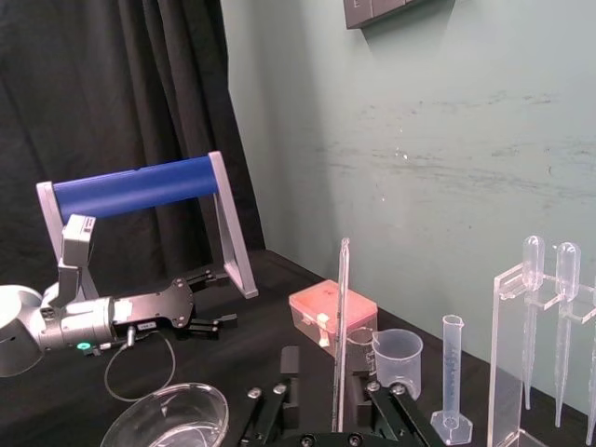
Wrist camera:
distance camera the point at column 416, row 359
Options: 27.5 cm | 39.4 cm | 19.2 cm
39.4 cm
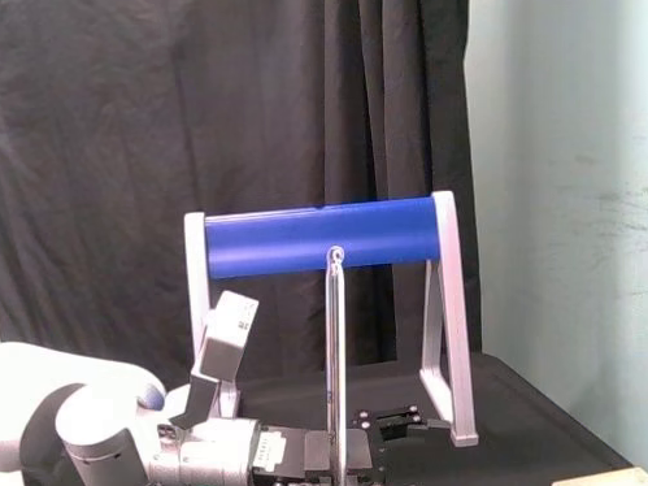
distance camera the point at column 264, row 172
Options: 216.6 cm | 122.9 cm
122.9 cm
